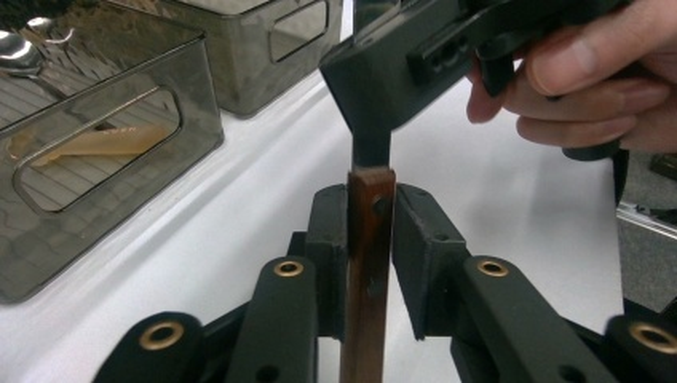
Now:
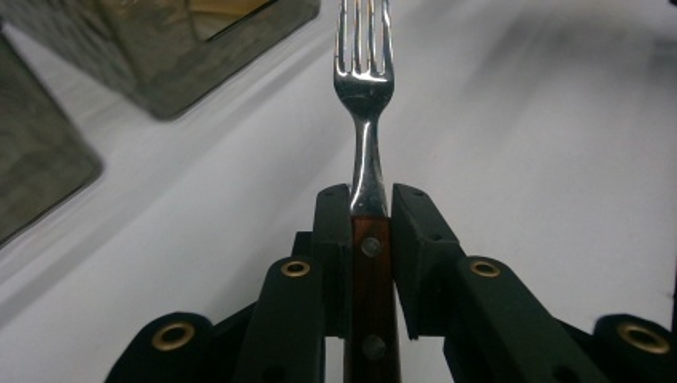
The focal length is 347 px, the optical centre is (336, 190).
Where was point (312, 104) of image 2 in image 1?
[201, 258]
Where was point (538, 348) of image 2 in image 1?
on the gripper
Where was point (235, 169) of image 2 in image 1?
[90, 364]
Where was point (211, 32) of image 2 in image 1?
[71, 198]
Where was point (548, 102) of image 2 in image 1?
[468, 225]
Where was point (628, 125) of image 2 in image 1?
[554, 244]
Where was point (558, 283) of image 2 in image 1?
out of view
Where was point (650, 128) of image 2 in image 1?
[577, 245]
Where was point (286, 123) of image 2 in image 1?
[167, 288]
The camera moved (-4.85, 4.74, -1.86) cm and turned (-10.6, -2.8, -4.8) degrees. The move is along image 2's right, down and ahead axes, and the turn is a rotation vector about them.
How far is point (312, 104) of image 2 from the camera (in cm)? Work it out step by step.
Same point in image 1: (201, 258)
Lens distortion: small
Corrected for the turn = (201, 258) rotated by (10.6, 2.8, 4.8) degrees = (220, 182)
Parallax in x = 220 - 312 = -92 px
Pixels from centre = 220 - 336 = -116 px
Depth = (focal length · move right - pixels from centre · move ahead) / parallax = (347 · (-4.85) - (-116) · (-1.86)) / (-92) = (-1682.95 - 215.76) / (-92) = -1898.71 / (-92) = 20.6 cm
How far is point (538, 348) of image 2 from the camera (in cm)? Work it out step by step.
Same point in image 1: it moves with the camera, so can't triangulate
Depth ≈ 4.9 cm
